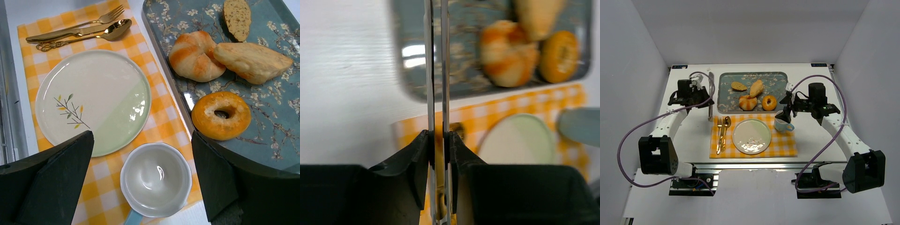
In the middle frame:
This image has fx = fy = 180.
Estimate the straight-line distance from the gripper tips to the bread at (559, 55). Give it in millimeters. Roughly is fine.
Answer: 318 mm
